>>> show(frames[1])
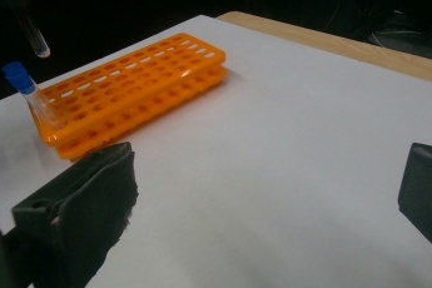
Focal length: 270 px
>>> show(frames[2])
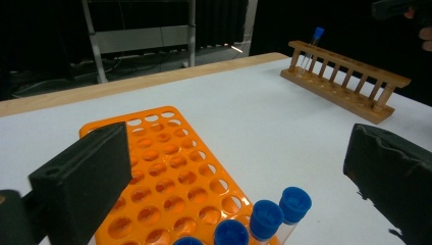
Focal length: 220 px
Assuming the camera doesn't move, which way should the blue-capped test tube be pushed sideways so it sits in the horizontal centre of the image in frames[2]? Left.
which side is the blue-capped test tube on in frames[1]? Left.
